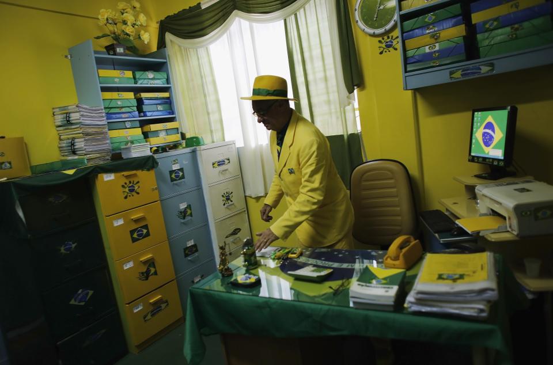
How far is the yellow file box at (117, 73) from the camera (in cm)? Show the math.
Endpoints: (97, 72), (132, 74)
Physical span ≈ 31.5 cm
Apparent span = √((132 - 97)² + (74 - 72)²) = 35 px
Focal length ≈ 370 px
Depth = focal length · physical span / apparent span = 370 · 31.5 / 35 = 333.0 cm
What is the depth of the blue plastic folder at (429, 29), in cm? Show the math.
Endpoints: (403, 36), (462, 19)
Physical span ≈ 40.0 cm
Apparent span = √((462 - 403)² + (36 - 19)²) = 61 px
Depth = focal length · physical span / apparent span = 370 · 40.0 / 61 = 242.6 cm
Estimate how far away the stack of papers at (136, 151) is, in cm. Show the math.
Endpoints: (121, 152), (150, 148)
Physical span ≈ 23.9 cm
Apparent span = √((150 - 121)² + (152 - 148)²) = 29 px
Depth = focal length · physical span / apparent span = 370 · 23.9 / 29 = 304.9 cm
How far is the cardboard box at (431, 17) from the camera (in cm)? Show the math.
Endpoints: (402, 27), (460, 8)
Physical span ≈ 40.0 cm
Apparent span = √((460 - 402)² + (27 - 8)²) = 61 px
Depth = focal length · physical span / apparent span = 370 · 40.0 / 61 = 242.6 cm
